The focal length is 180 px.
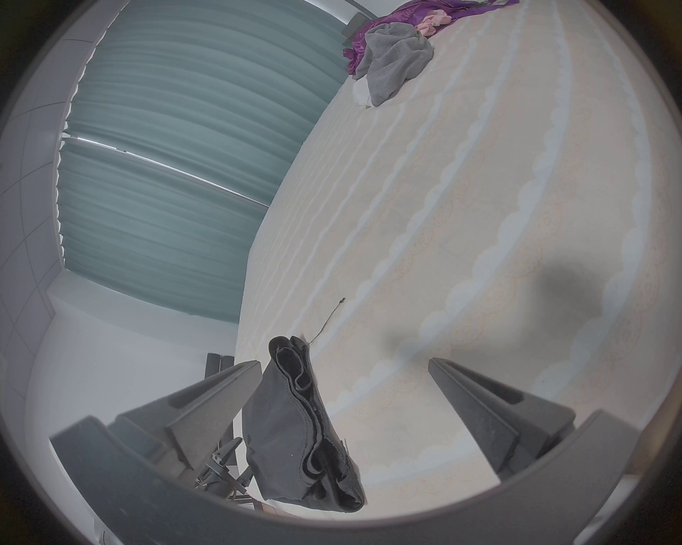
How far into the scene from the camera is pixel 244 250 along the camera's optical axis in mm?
1673

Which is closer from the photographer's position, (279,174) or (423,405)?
(423,405)

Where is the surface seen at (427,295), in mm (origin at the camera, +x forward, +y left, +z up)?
(130, -65, -17)

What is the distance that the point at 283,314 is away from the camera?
35.5 cm

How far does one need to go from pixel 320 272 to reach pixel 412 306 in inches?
6.54

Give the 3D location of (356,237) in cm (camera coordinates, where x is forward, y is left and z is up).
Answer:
(22.8, -2.0, 4.5)

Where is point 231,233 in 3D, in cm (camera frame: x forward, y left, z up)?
(152.8, 100.8, 36.7)

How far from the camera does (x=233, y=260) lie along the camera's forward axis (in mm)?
1702

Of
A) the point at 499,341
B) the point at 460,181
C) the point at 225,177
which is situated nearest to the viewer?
the point at 499,341

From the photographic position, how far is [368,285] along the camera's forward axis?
0.186 m

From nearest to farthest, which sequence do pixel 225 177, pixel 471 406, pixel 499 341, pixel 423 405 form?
1. pixel 471 406
2. pixel 499 341
3. pixel 423 405
4. pixel 225 177

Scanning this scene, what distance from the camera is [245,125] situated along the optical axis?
1043mm

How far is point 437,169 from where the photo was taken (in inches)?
5.95

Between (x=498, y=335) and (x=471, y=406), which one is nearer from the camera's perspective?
(x=471, y=406)

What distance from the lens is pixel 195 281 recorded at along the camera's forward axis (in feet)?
5.529

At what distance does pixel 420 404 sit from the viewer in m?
0.105

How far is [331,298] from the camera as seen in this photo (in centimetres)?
23.4

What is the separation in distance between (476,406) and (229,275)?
83.77 inches

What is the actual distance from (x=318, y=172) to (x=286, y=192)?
0.400 meters

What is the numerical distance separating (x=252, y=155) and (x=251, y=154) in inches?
0.56

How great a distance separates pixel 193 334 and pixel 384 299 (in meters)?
2.501

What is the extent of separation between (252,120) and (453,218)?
5.249 ft

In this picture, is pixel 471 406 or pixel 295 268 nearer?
pixel 471 406
